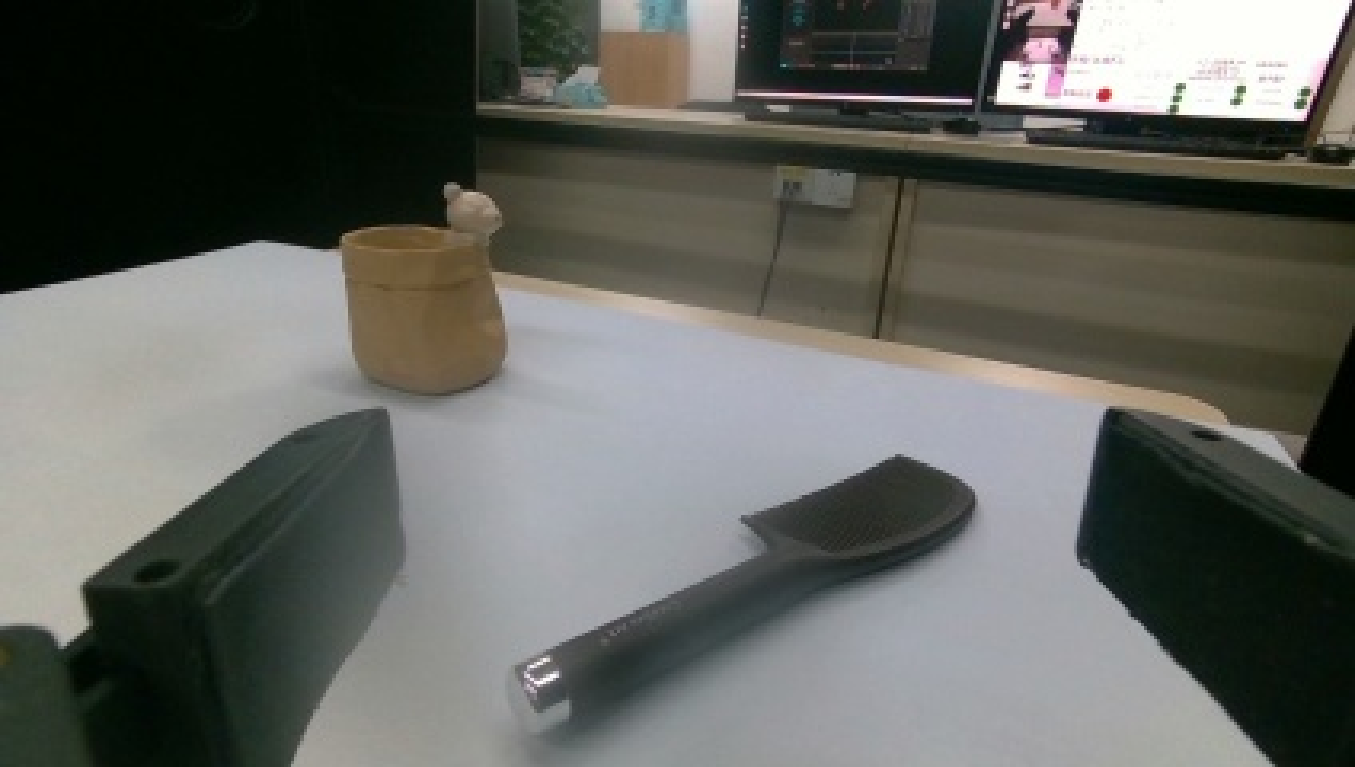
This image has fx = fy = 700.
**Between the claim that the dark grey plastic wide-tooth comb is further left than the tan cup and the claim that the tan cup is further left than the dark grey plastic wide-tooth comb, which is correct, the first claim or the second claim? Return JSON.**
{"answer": "the second claim"}

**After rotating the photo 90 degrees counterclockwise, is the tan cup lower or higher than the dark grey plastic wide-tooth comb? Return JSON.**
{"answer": "lower"}

